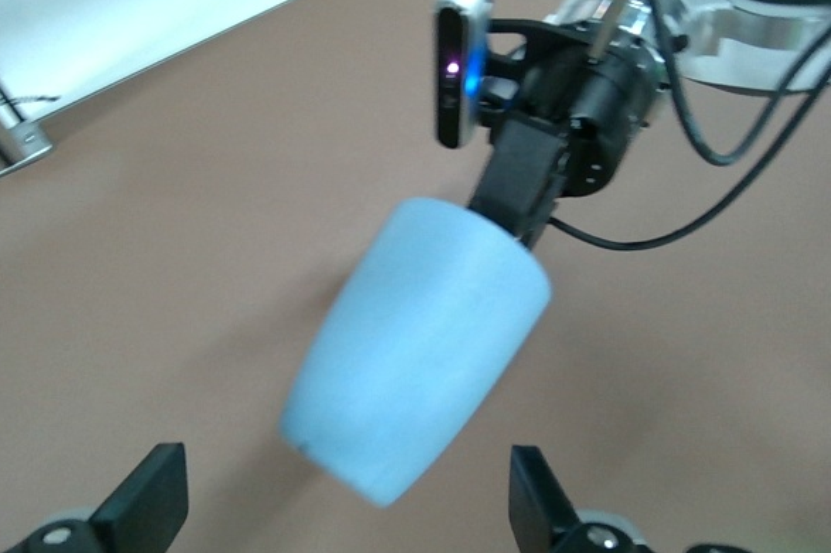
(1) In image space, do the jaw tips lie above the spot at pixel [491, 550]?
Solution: yes
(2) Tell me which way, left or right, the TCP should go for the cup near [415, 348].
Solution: right
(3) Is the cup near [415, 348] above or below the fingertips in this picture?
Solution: above
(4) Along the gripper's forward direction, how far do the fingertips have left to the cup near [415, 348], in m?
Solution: 0.044
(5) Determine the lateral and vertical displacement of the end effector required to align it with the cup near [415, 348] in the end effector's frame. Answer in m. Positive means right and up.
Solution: [0.023, 0.029]
